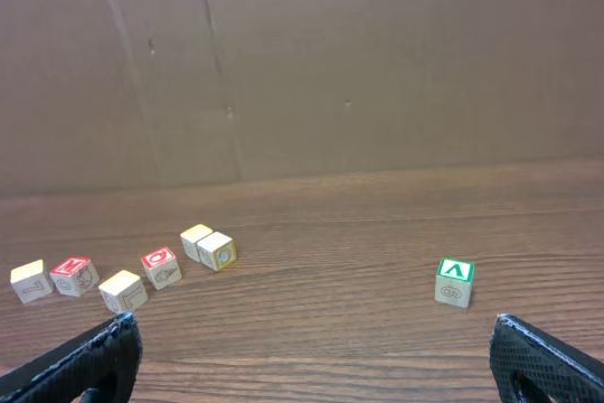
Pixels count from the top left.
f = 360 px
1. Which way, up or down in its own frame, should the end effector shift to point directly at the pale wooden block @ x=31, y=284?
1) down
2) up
1) down
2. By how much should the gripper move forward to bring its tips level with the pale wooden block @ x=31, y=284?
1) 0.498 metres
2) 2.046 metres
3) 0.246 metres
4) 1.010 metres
3) 0.246 metres
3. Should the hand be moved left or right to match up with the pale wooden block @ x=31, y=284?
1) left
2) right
1) left
